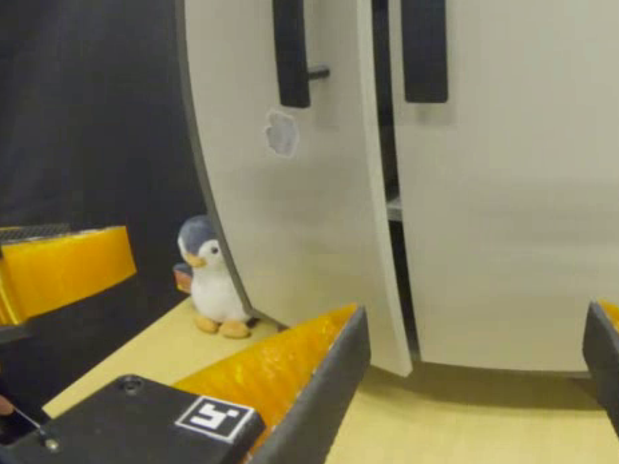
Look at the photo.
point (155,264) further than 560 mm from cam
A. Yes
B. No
A
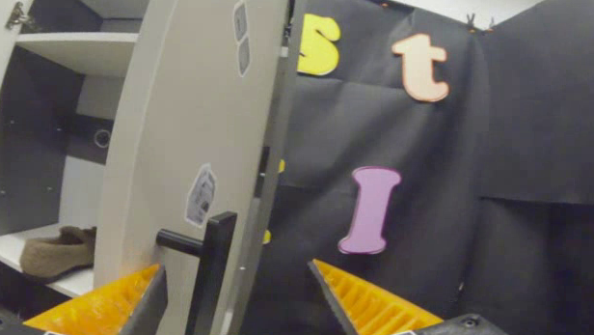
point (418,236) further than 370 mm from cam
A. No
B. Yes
B
